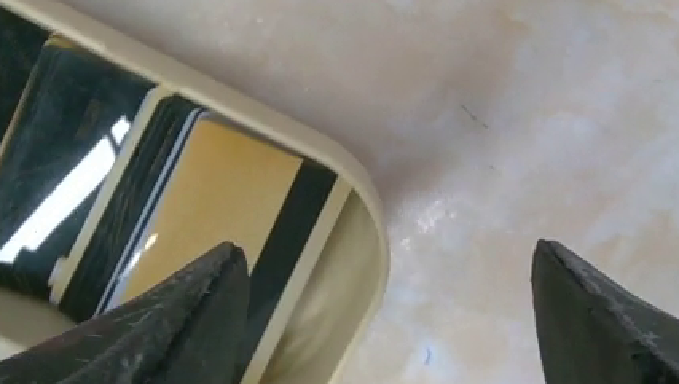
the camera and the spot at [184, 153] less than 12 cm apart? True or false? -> False
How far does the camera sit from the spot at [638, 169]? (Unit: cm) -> Approximately 24.8 cm
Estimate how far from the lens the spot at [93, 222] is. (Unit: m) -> Approximately 0.240 m
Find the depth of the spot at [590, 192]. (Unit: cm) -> Approximately 25.0 cm
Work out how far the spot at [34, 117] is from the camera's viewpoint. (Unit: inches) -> Approximately 9.1 in
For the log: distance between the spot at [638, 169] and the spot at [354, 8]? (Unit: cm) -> Approximately 12.0 cm
